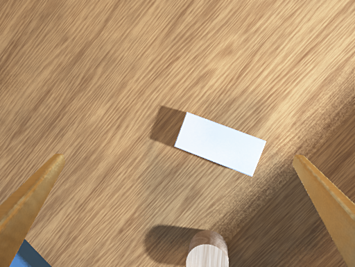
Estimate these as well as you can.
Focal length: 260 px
Q1. how far away is the block @ 220,143 from the camera in this shot
Answer in centimetres. A rough figure will do.
A1. about 22 centimetres

Q2. Identify the one closer to the camera: pixel 49,91 or pixel 210,253.
A2. pixel 210,253

Q3. How far does the camera sit from pixel 267,246 (centimetres)? A rough figure will do.
A3. about 24 centimetres

Q4. Less than 10 centimetres between the lens and the cylinder @ 207,250?
A4. no

Q5. In this picture, how far from the camera is pixel 115,264 (centimetres)? A rough figure will do.
A5. about 26 centimetres

Q6. how far is the cylinder @ 207,250 from the block @ 220,143 in real life
Answer in centimetres. A rough figure will do.
A6. about 9 centimetres

Q7. Range to pixel 187,116 (centimetres)? A rough figure will do.
A7. about 23 centimetres

